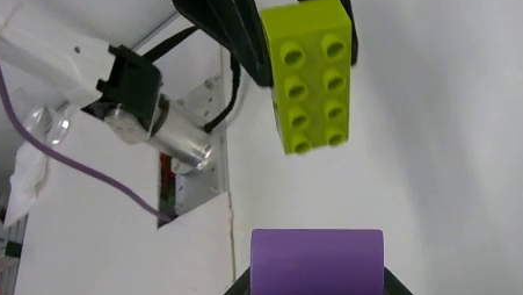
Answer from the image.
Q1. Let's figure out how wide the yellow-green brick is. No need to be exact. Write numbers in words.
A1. Twenty-nine millimetres.

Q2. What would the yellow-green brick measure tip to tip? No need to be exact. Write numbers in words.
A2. Fifty-nine millimetres.

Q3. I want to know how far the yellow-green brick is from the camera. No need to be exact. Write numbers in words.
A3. One hundred sixty-four millimetres.

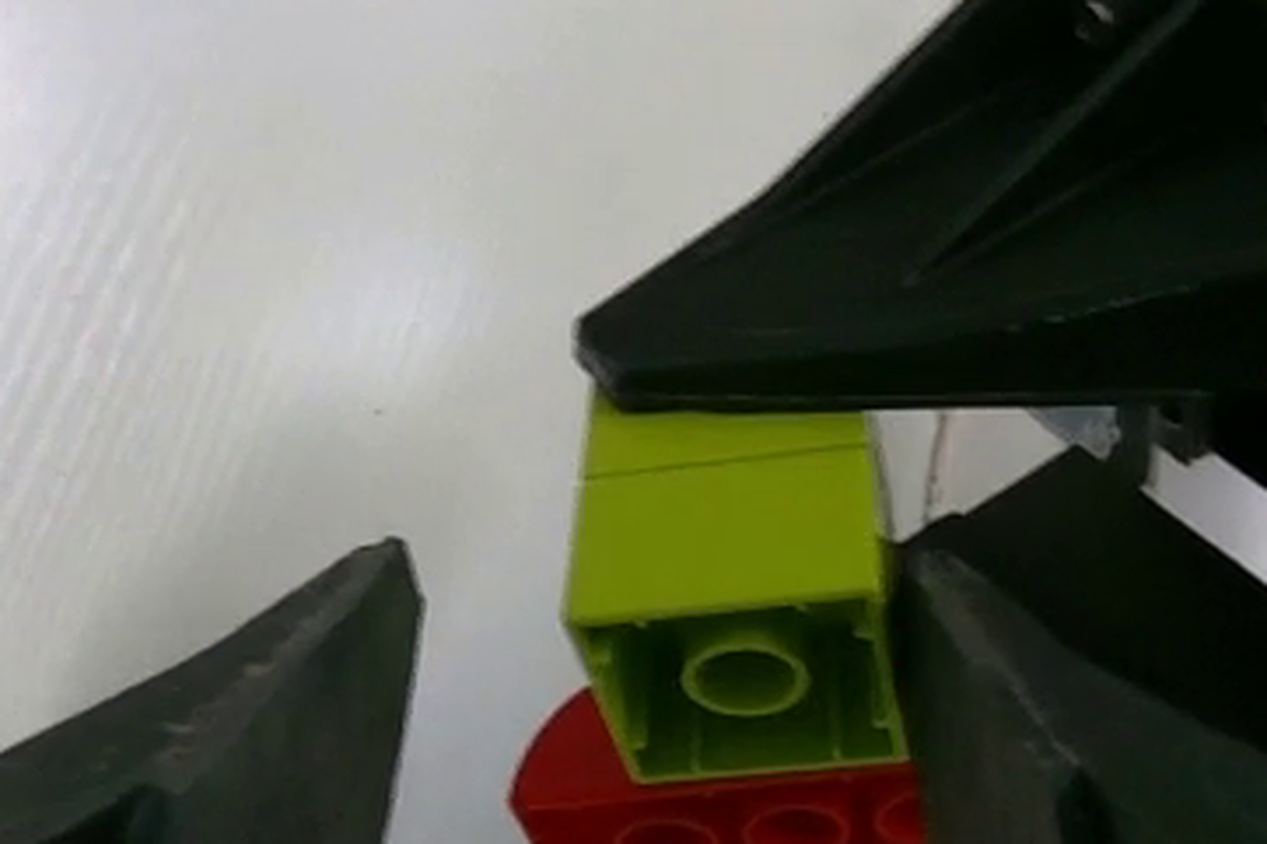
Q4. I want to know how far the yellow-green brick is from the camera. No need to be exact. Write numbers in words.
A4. One hundred thirty-eight millimetres.

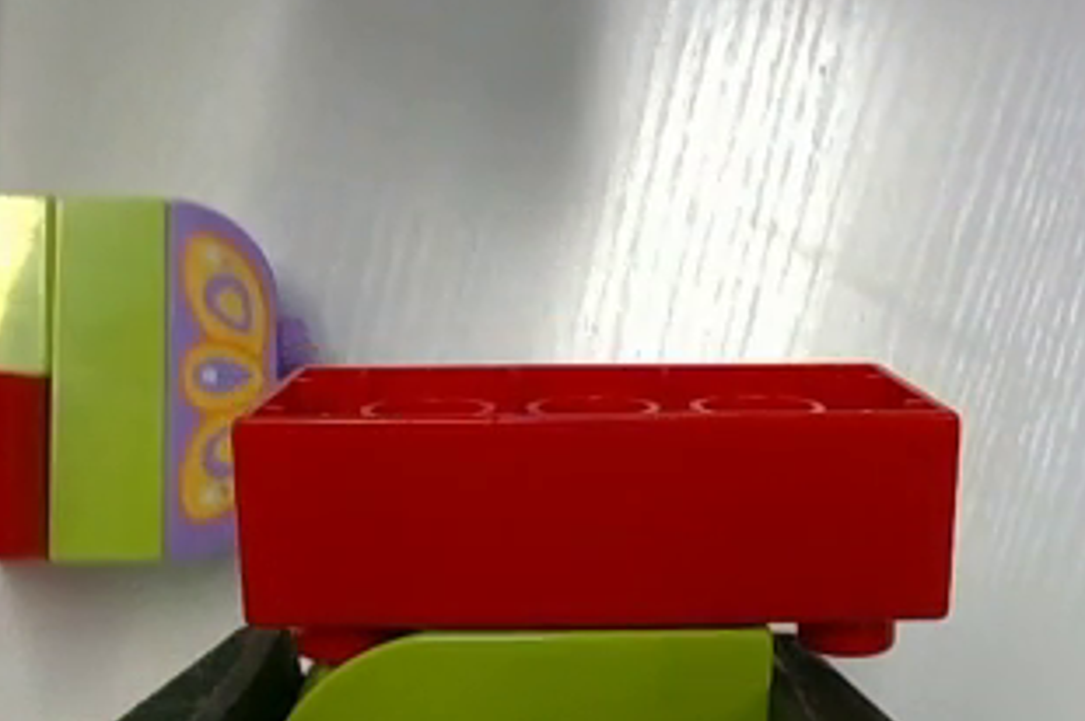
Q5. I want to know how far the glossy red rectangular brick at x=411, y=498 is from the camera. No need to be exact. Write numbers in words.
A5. One hundred nineteen millimetres.

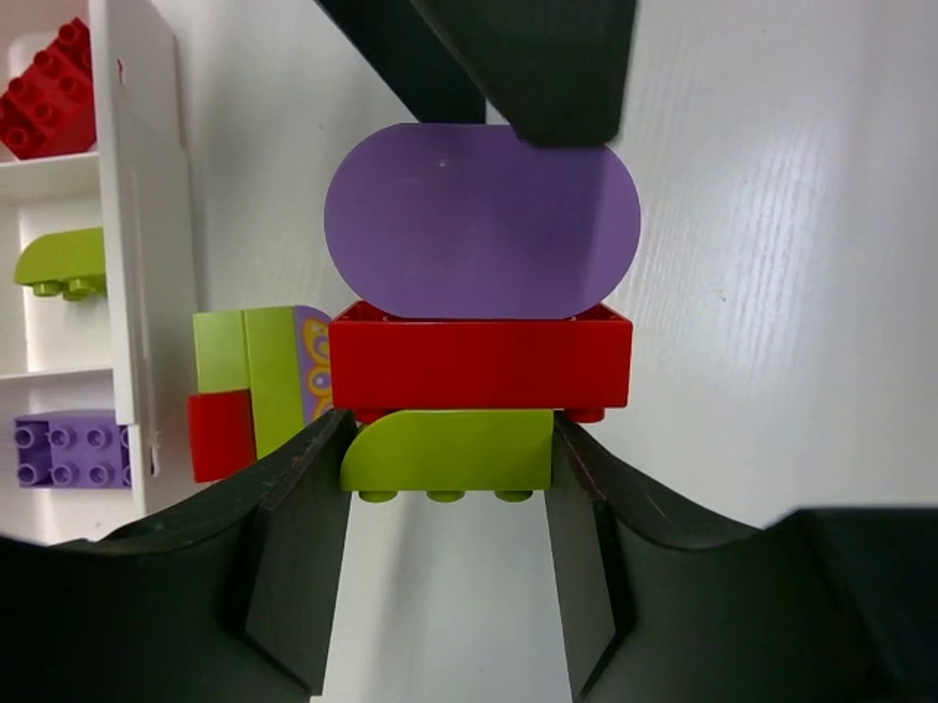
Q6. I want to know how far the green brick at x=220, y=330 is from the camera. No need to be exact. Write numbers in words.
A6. Two hundred twenty-three millimetres.

